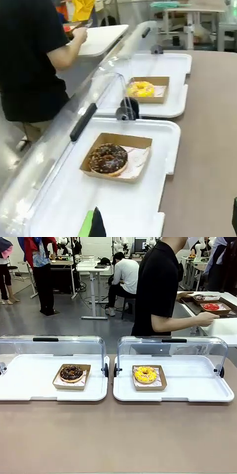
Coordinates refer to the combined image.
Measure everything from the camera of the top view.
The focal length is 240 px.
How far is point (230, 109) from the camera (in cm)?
71.1
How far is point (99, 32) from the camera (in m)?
1.521
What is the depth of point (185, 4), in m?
2.099
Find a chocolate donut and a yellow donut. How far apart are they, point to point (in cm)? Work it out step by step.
Chocolate donut: at (107, 159), depth ≈ 55.5 cm
Yellow donut: at (140, 89), depth ≈ 77.6 cm
Offset across the image ≈ 22.2 cm
Depth offset = 77.6 − 55.5 = 22.1 cm
Total distance = √(offset across the image² + depth offset²) = √(22.2² + 22.1²) = 31.3 cm
